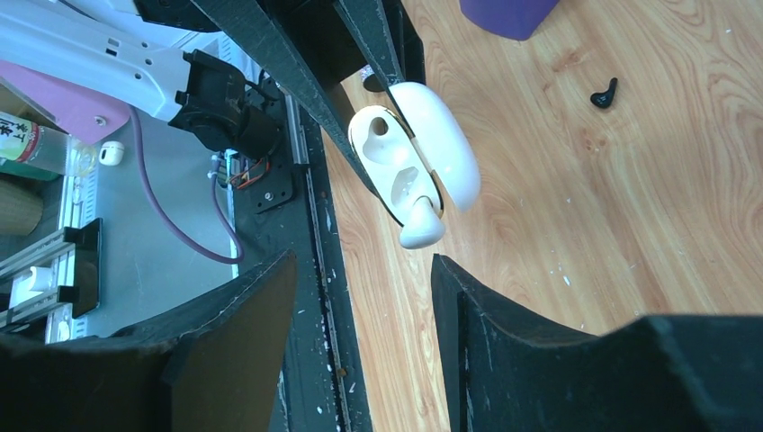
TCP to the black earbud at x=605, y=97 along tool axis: 214mm
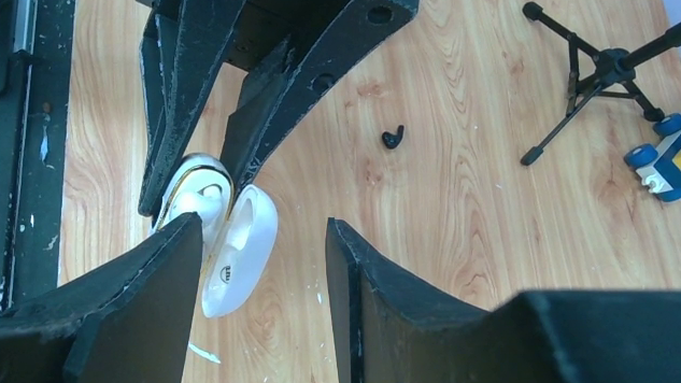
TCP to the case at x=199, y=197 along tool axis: 15mm
